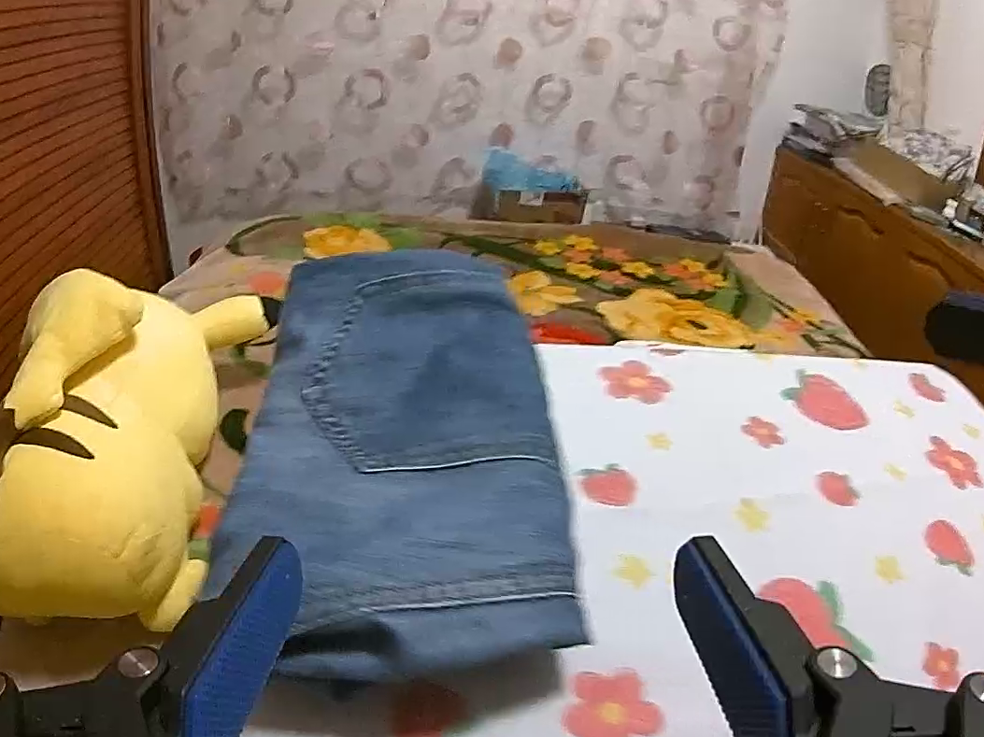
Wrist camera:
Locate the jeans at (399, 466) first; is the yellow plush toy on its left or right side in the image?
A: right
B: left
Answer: B
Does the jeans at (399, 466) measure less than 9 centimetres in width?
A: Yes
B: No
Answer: B
